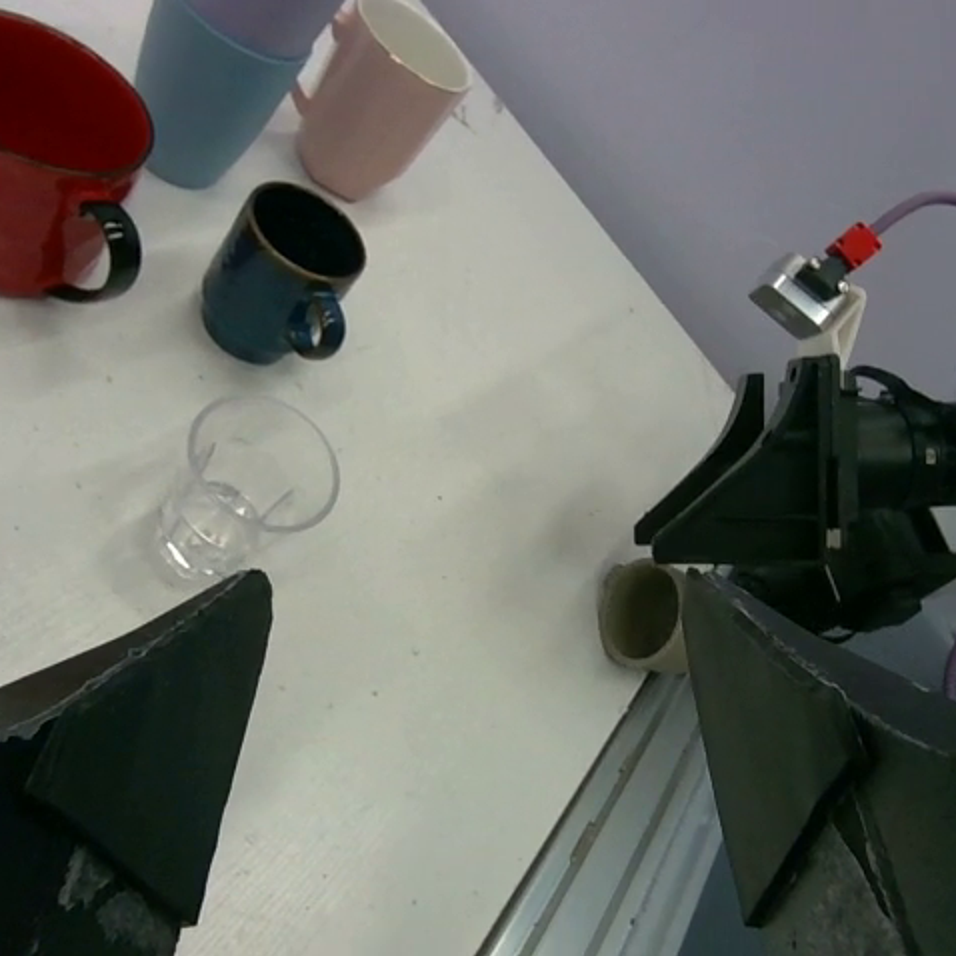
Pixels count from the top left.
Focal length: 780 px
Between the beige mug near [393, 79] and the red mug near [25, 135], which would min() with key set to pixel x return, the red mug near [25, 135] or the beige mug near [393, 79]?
The red mug

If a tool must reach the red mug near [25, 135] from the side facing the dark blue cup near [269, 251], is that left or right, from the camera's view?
Right

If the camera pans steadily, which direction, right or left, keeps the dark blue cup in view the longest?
Left

